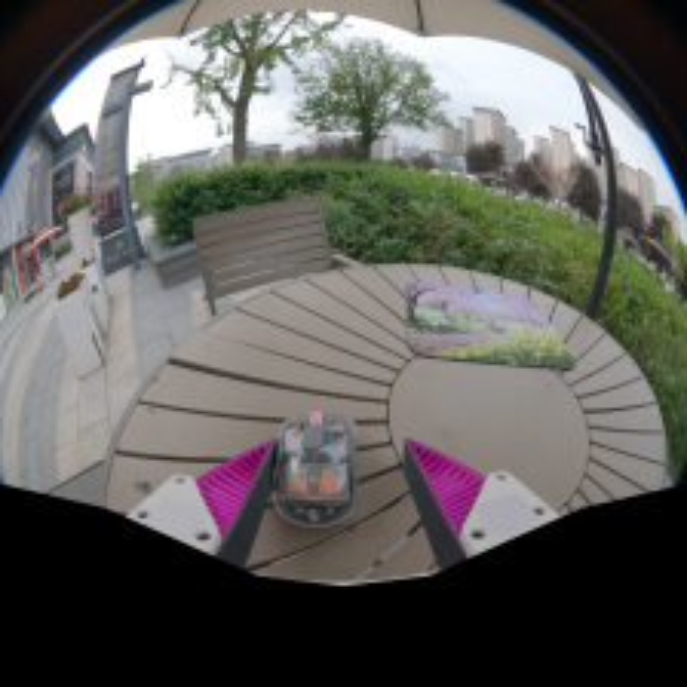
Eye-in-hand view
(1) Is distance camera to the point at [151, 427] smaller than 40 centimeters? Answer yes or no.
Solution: yes
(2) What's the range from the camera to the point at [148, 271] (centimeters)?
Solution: About 312.2 centimeters from the camera.
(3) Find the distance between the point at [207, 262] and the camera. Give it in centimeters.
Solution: I'd estimate 80.2 centimeters.
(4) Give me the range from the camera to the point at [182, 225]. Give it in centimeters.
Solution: 256.2 centimeters, roughly.
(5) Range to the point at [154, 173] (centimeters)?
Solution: It's about 341.1 centimeters away.
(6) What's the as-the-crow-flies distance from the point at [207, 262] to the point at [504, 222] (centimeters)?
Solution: Around 196.2 centimeters.
